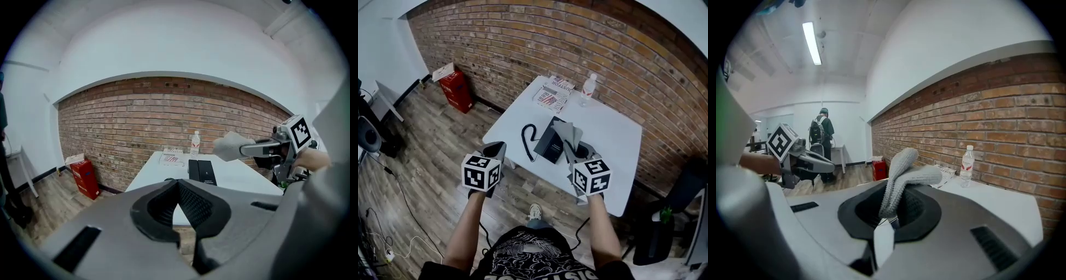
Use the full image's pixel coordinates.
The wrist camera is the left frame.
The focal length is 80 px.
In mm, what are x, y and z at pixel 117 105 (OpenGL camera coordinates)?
(-595, 347, -712)

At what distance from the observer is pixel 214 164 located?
587mm

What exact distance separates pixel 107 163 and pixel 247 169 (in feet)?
4.689

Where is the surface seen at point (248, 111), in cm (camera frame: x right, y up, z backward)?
(77.9, 29.7, -69.2)

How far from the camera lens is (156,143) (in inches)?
30.38

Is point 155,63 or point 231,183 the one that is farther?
point 155,63

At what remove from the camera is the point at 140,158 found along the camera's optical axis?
80.5 cm

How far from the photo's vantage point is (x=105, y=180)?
0.897 m

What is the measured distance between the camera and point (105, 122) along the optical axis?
74.5 centimetres

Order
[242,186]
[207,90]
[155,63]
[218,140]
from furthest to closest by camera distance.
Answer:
[207,90] > [155,63] > [242,186] > [218,140]

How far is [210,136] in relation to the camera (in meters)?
0.751

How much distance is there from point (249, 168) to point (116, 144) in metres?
1.268

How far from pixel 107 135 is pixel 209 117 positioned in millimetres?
1077

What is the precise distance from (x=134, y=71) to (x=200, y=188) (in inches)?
32.89

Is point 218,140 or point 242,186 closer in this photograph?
point 218,140

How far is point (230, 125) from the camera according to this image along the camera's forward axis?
2.381 ft

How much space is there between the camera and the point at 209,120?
2.375 feet
